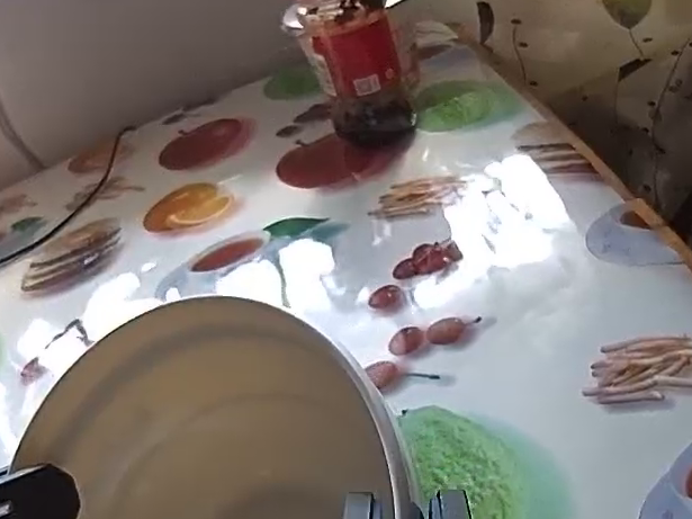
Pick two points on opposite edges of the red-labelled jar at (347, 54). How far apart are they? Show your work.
Physical span ≈ 6.3 cm
Opposite edges: (312, 64), (398, 40)
Span in pixels = sqrt((398 - 312)^2 + (64 - 40)^2) = 89 px
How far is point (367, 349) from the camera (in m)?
0.36
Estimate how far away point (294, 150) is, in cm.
54.0
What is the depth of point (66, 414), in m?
0.16
